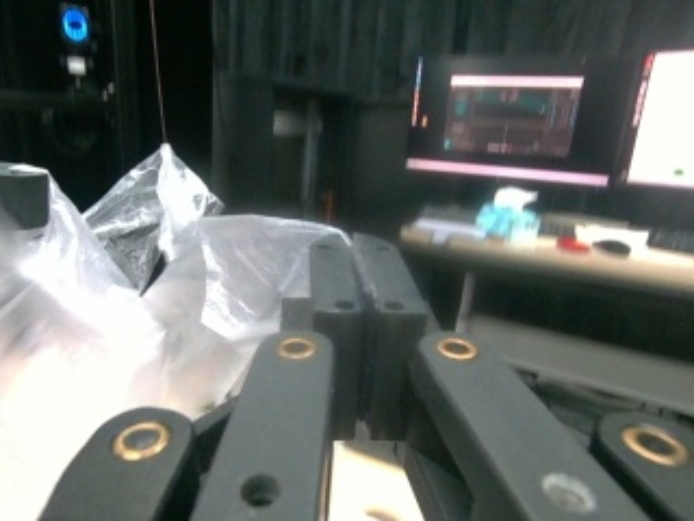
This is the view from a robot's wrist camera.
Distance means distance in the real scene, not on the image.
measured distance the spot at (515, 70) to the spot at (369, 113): 72 centimetres.
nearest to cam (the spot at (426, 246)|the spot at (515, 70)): The spot at (426, 246).
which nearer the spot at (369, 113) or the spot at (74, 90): The spot at (74, 90).
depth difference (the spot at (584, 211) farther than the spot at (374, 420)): 143 centimetres.
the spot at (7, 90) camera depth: 125 centimetres.
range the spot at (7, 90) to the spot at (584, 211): 174 centimetres.
